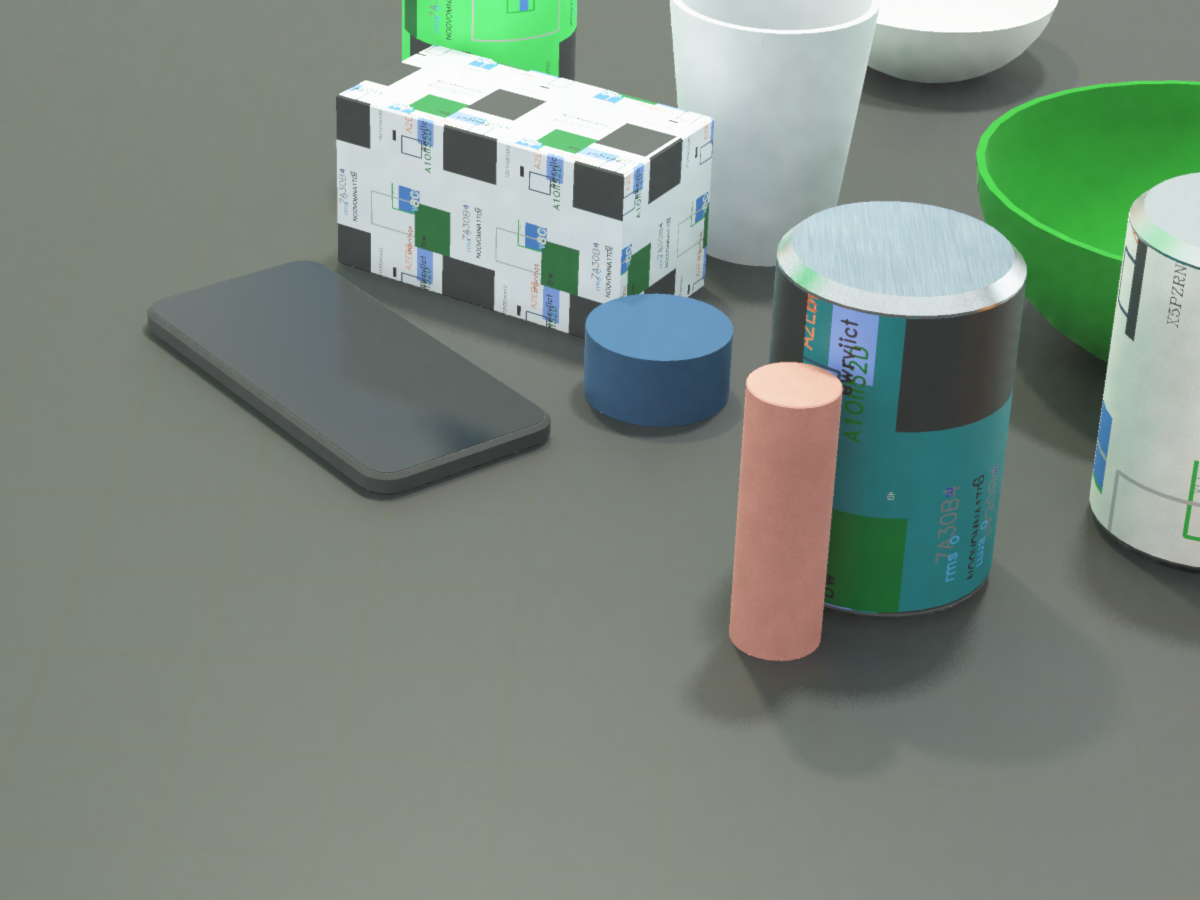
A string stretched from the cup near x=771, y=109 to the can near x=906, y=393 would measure 24.5 centimetres.
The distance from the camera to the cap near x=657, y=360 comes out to 93.7 centimetres.
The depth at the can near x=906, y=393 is 80.6 centimetres.
